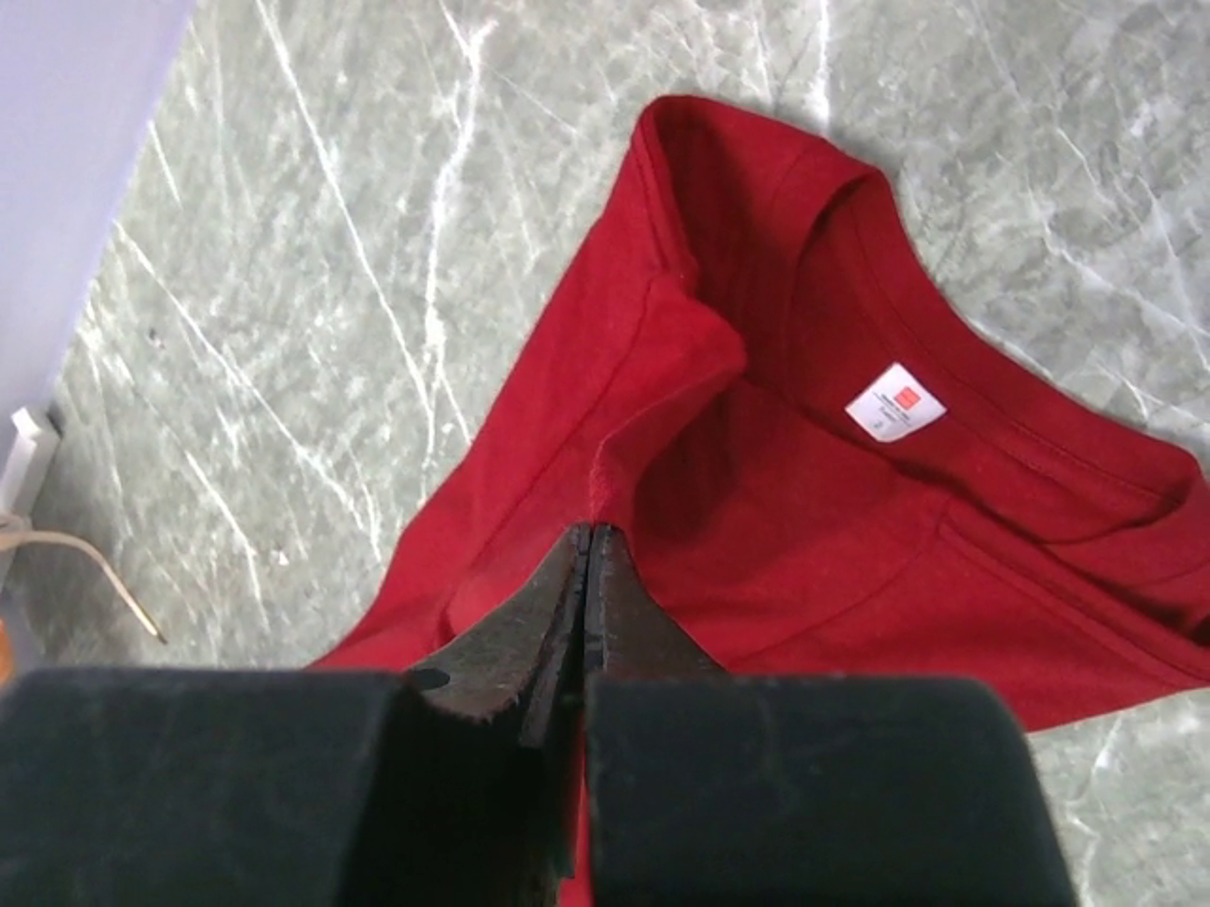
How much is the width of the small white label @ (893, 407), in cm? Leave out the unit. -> 2.5
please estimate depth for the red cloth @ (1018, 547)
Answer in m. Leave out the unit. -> 0.258
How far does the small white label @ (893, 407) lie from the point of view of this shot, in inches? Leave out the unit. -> 10.8
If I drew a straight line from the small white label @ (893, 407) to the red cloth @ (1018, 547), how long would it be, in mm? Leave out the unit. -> 65
